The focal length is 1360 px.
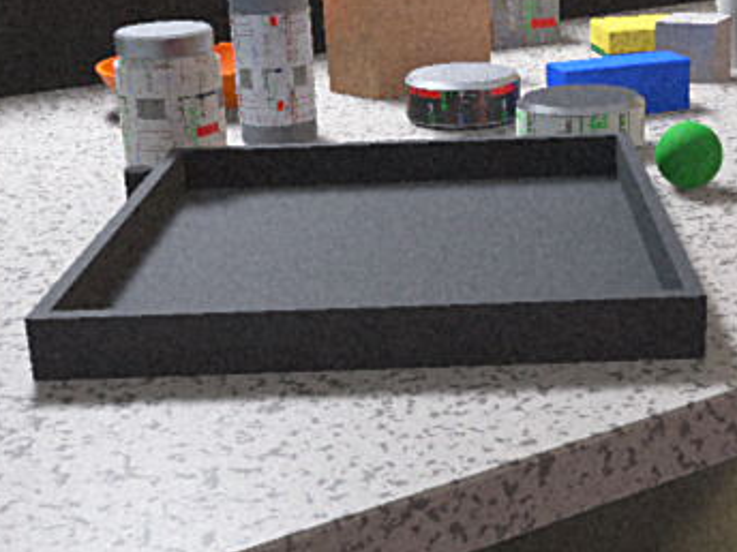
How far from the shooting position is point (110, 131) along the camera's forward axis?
1027 mm

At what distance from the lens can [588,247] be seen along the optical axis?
27.21 inches

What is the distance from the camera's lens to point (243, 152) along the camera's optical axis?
2.733 feet

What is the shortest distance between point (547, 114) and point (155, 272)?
0.296m

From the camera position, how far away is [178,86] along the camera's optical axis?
2.777ft

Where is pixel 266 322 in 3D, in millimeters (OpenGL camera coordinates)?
(-41, -19, -561)

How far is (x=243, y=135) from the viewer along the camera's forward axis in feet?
3.166

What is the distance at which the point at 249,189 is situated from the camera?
837mm

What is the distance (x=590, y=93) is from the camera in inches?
35.35

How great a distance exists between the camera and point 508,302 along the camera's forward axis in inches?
21.69

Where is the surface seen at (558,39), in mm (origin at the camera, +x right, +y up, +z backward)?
(182, 227, -1292)
